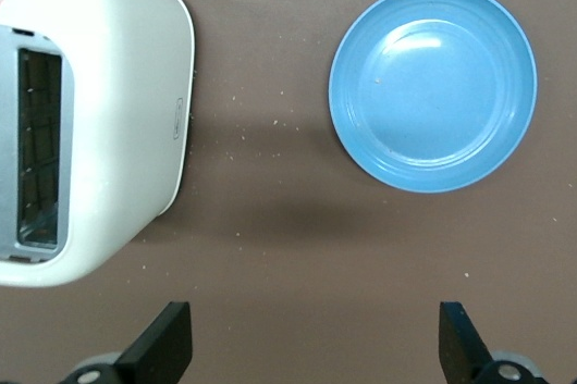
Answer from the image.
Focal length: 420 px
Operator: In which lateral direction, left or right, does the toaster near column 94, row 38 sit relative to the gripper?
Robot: Left
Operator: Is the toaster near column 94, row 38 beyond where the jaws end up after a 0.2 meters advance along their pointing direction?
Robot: No
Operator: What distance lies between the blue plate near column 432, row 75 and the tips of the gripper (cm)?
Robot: Around 30.1 centimeters
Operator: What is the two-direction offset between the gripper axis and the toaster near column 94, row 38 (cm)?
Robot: Left 13.8 centimeters and up 12.2 centimeters
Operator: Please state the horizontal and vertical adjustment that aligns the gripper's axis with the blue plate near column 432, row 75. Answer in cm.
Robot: Right 9.7 centimeters and up 11.4 centimeters
